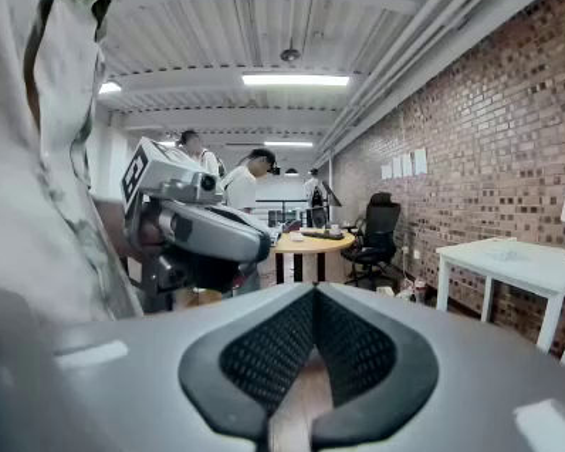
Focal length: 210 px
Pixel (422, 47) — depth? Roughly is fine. 127 centimeters
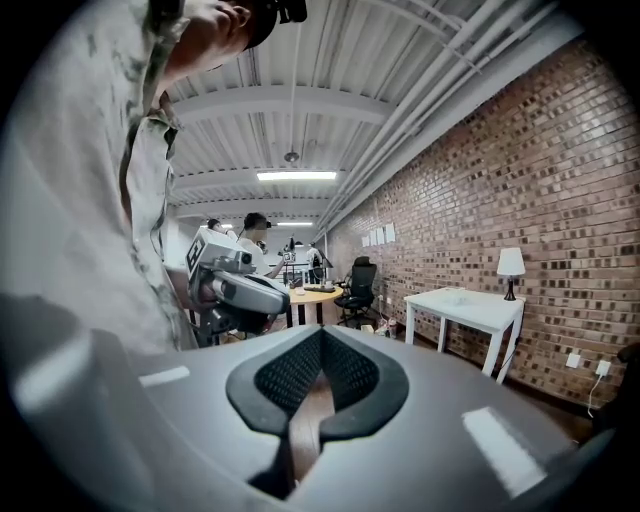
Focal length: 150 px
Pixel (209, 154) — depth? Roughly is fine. 191 centimeters
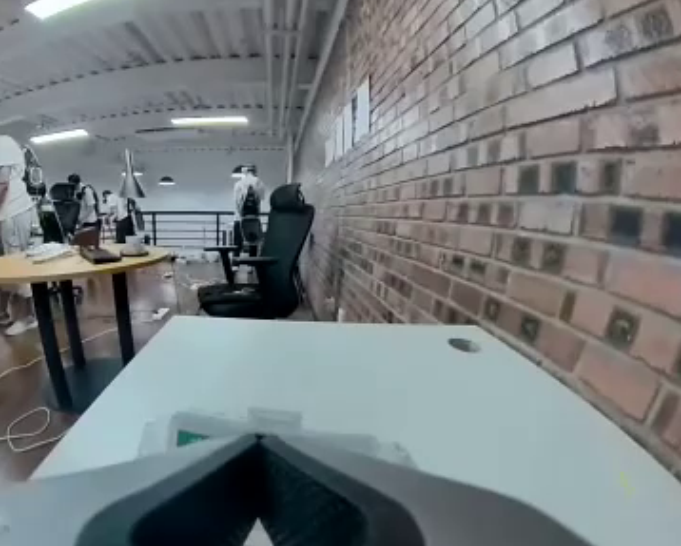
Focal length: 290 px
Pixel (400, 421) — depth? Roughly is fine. 27 centimeters
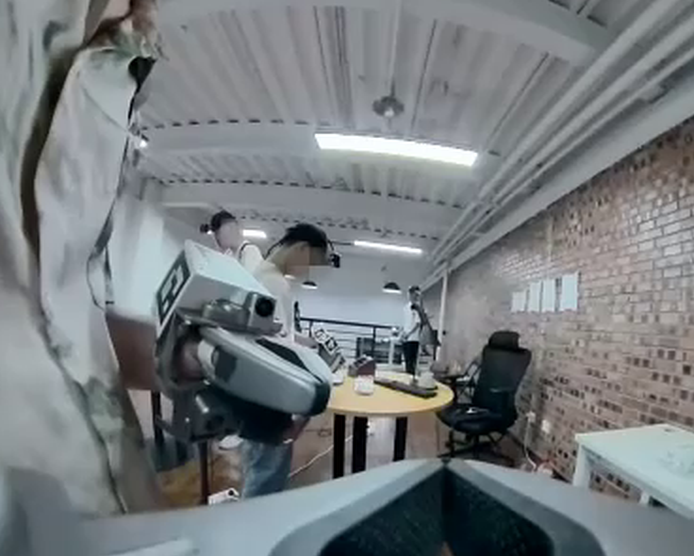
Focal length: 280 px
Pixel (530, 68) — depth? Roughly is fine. 146 centimeters
